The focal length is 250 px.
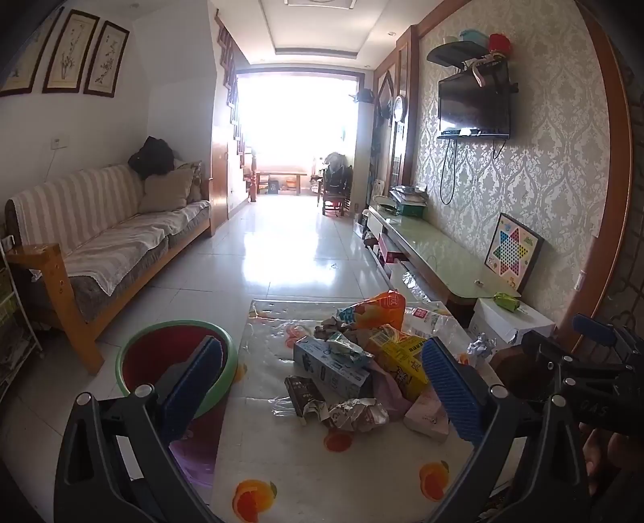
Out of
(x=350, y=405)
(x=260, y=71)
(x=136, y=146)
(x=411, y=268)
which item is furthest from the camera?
(x=260, y=71)

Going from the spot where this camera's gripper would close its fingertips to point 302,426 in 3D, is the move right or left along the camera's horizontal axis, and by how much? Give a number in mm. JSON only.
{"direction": "left", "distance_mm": 30}

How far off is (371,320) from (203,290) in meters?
1.276

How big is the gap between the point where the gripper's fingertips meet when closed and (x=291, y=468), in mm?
263

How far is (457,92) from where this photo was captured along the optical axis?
43.19 inches

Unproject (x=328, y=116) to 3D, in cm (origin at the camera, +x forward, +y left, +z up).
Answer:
(364.6, -10.5, 264.4)

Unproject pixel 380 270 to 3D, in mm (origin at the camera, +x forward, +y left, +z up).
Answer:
(1768, -422, 3)

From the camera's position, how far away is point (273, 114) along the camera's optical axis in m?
3.574

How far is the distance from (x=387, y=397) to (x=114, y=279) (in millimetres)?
1181

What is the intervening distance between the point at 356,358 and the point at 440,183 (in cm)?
167.7

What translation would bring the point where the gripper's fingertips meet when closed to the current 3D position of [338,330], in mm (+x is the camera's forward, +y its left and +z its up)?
(319, -30, -76)

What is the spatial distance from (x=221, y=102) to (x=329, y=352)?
9.013 feet

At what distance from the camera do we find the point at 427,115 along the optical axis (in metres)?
1.666

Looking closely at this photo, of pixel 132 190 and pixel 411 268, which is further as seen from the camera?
pixel 132 190

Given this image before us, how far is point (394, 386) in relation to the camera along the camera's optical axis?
1.136 ft

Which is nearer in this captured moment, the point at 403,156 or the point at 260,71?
the point at 403,156

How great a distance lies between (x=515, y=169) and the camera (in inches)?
33.36

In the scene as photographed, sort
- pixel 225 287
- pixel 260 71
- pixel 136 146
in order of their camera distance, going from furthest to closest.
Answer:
pixel 260 71 > pixel 136 146 > pixel 225 287

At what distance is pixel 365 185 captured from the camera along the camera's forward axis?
3231 mm

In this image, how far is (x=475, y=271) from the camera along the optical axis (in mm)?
1009

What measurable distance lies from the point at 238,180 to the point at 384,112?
2203 mm

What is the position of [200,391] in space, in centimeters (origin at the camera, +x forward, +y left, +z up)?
(8.4, 5.0, -5.0)

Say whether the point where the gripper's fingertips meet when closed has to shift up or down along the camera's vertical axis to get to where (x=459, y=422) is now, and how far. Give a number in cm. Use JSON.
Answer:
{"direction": "down", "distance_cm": 2.3}

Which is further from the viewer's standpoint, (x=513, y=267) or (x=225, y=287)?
(x=225, y=287)

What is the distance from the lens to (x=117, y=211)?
1.358 meters

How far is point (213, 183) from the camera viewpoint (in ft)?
7.340

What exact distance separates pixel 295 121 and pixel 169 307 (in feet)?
12.271
